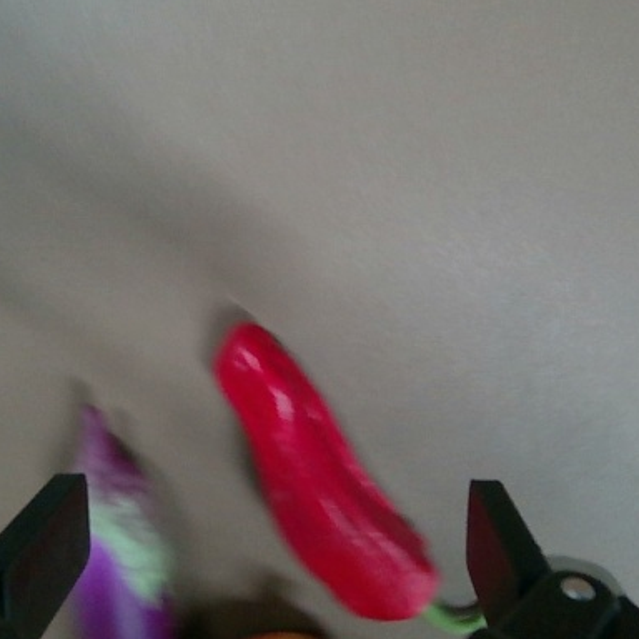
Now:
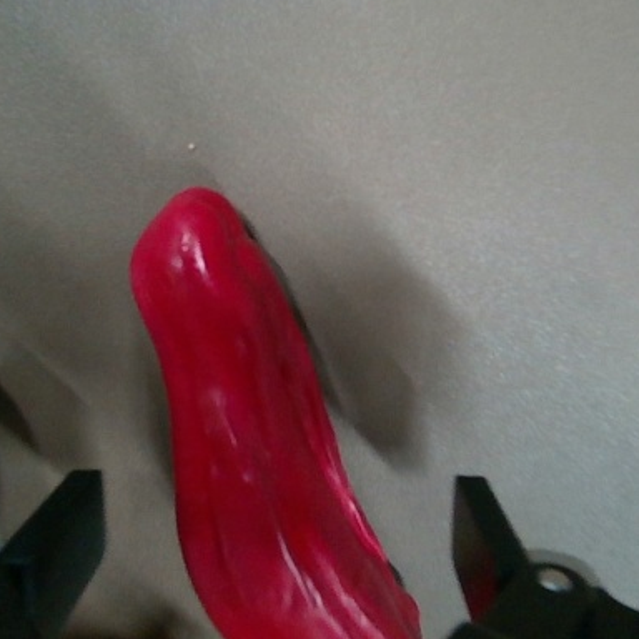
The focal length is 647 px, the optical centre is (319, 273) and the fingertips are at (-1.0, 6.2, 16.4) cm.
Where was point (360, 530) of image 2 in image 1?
[377, 498]
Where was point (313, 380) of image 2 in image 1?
[330, 416]
